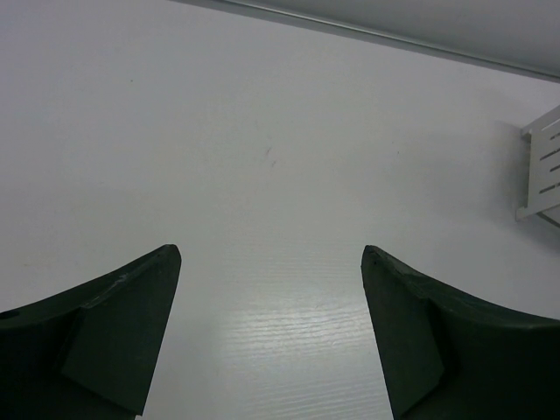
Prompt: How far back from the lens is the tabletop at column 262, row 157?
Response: 39 centimetres

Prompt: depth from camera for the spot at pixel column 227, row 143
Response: 38 centimetres

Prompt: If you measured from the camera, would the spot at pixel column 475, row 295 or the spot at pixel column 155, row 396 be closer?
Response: the spot at pixel column 155, row 396

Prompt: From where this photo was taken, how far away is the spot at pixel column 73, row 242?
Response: 30 centimetres

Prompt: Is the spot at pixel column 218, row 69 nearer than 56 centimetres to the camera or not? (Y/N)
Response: Y

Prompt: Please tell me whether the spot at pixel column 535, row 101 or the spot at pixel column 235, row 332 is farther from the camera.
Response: the spot at pixel column 535, row 101

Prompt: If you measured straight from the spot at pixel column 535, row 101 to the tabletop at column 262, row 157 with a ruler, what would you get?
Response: 54 centimetres

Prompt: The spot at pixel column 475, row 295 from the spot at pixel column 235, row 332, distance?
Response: 29 centimetres

